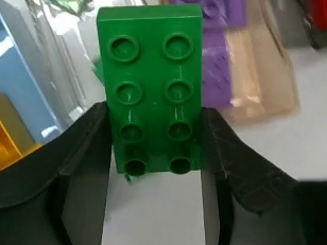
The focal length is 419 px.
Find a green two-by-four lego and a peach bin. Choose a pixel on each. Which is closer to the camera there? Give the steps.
Green two-by-four lego: at (151, 81), depth ≈ 13.3 cm
Peach bin: at (264, 86), depth ≈ 35.3 cm
Depths: 13.3 < 35.3
Closer: green two-by-four lego
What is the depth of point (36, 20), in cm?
33.2
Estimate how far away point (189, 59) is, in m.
0.131
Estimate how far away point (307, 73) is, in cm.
35.8
